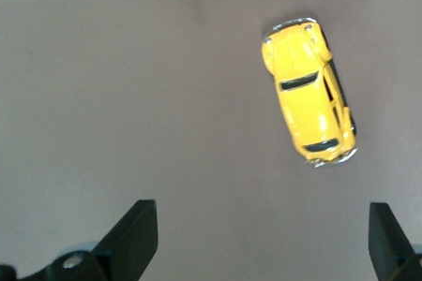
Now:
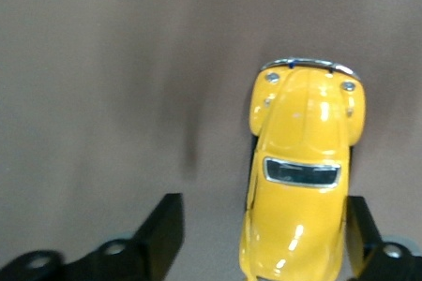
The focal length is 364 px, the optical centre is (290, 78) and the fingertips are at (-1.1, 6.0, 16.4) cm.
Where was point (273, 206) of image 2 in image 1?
[292, 103]
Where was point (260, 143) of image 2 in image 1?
[275, 77]
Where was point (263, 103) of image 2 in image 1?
[268, 55]
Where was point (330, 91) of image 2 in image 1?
[298, 34]
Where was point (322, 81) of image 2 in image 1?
[292, 30]
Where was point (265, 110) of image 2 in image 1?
[271, 58]
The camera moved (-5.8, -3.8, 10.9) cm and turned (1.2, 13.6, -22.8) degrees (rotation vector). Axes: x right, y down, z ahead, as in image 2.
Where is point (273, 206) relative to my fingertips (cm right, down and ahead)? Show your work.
In image 1: (292, 103)
Lens distortion: small
With the camera's turn undone = (292, 103) rotated by (-1.2, -13.6, 22.8) degrees = (194, 93)
Parallax in y = 93 − 206 = -113 px
Pixels from centre = 93 − 78 = 15 px
Depth = (focal length × move down − pixels from centre × move ahead) ÷ parallax = (364 × (-3.8) − 15 × 10.9) ÷ (-113) = (-1383.2 − 163.5) ÷ (-113) = -1546.7 ÷ (-113) = 13.7 cm
Right of the camera = (x − centre x) × depth ÷ focal length = (273 − 290) × 13.7 ÷ 364 = -0.6 cm
Down from the camera = (y − centre y) × depth ÷ focal length = (206 − 78) × 13.7 ÷ 364 = 4.8 cm
Offset = (right, down, depth) − fingertips = (-0.6, 4.8, 13.7) − (-1.1, 6.0, 16.4) = (0.5, -1.2, -2.7) cm
Between the fingers? maybe
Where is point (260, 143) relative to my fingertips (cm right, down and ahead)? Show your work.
In image 1: (275, 77)
Lens distortion: small
With the camera's turn undone = (275, 77) rotated by (-1.2, -13.6, 22.8) degrees = (188, 61)
Parallax in y = 61 − 143 = -82 px
Pixels from centre = 61 − 78 = -17 px
Depth = (focal length × move down − pixels from centre × move ahead) ÷ parallax = (364 × (-3.8) − (-17) × 10.9) ÷ (-82) = (-1383.2 − (-185.3)) ÷ (-82) = -1197.9 ÷ (-82) = 14.6 cm
Right of the camera = (x − centre x) × depth ÷ focal length = (260 − 290) × 14.6 ÷ 364 = -1.2 cm
Down from the camera = (y − centre y) × depth ÷ focal length = (143 − 78) × 14.6 ÷ 364 = 2.6 cm
Offset = (right, down, depth) − fingertips = (-1.2, 2.6, 14.6) − (-1.1, 6.0, 16.4) = (-0.1, -3.4, -1.8) cm
Between the fingers? no
